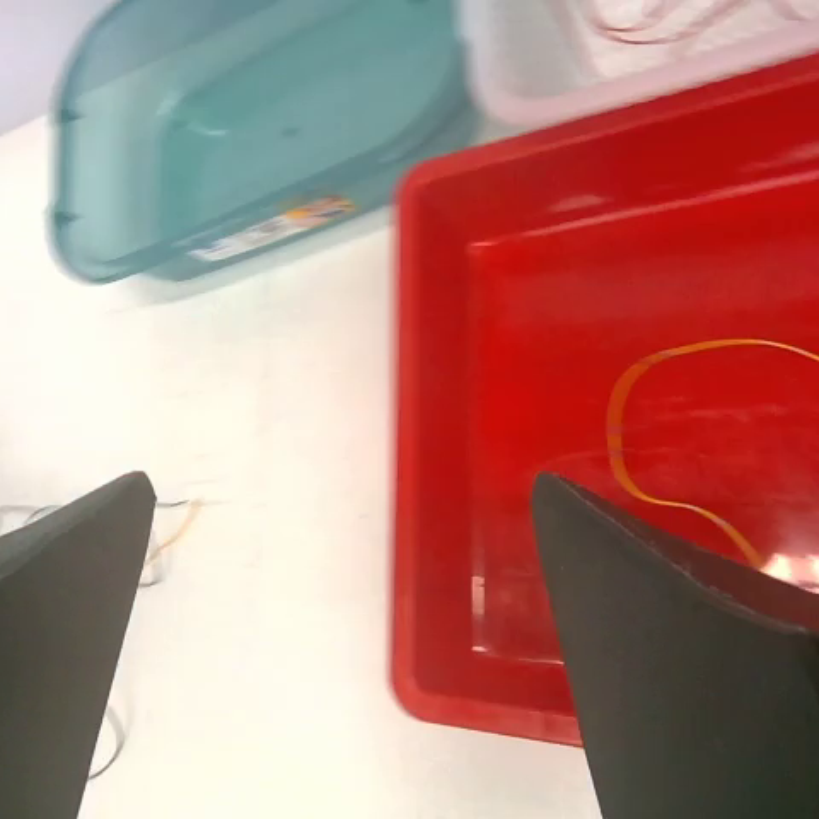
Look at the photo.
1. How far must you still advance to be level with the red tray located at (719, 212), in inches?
About 9.4 in.
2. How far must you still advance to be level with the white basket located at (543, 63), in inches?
About 12.4 in.
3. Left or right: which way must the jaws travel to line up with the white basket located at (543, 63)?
The white basket located at (543, 63)? right.
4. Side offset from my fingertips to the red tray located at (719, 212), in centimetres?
From here, 20.5 cm to the right.
